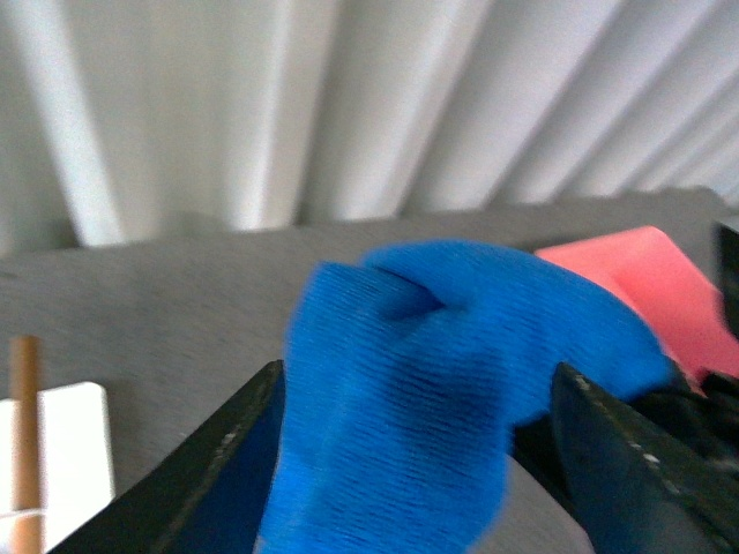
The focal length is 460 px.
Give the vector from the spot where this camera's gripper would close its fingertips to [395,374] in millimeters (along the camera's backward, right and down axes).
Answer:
(-20, -2, 2)

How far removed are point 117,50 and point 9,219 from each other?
0.768 ft

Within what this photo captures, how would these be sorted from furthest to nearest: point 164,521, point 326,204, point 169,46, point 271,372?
point 326,204
point 169,46
point 271,372
point 164,521

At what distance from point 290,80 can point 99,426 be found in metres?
0.351

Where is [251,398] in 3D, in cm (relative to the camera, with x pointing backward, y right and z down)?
(-8.5, -2.2, 2.1)

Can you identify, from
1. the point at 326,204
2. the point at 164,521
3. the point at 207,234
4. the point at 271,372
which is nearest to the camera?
the point at 164,521

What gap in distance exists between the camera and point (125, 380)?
0.433 m

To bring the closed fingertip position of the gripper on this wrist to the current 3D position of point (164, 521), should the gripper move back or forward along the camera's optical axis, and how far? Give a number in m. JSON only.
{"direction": "back", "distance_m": 0.043}

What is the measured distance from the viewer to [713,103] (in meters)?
0.750

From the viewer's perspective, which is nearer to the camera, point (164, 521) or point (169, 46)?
point (164, 521)

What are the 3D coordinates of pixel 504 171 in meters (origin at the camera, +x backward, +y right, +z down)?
(-0.673, 0.197, -0.166)

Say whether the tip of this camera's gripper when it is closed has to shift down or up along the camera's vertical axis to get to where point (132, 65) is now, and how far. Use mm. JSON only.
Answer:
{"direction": "up", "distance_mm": 201}

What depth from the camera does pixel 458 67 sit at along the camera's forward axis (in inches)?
19.42

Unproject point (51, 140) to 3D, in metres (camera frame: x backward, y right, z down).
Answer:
(-0.406, -0.283, -0.129)

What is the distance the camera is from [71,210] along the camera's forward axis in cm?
48.5

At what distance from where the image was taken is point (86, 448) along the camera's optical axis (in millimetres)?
387

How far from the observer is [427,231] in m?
0.673

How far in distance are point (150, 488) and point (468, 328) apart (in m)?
0.084

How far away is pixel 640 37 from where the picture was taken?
0.562 m

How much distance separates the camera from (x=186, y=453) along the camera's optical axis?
7.1 cm

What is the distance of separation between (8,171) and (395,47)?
0.384 m

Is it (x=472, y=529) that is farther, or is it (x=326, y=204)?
(x=326, y=204)

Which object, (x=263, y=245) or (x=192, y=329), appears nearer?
(x=192, y=329)

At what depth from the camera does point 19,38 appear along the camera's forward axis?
12.90 inches

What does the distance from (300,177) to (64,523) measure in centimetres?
41.9

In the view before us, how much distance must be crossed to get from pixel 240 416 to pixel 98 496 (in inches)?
14.94

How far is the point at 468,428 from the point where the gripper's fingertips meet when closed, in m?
0.027
